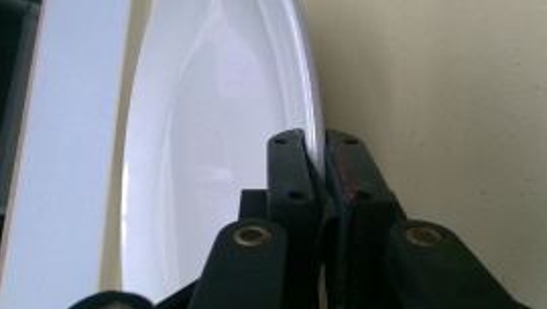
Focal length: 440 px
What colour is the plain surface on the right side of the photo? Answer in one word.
Beige
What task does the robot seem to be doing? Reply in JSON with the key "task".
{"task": "gripping a dish by its rim"}
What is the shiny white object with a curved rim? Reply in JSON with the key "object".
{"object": "plate or shallow dish"}
How much farther off is the spot at 509,70 than the spot at 293,253, in mm? Tell me briefly.
Looks like 72 millimeters.
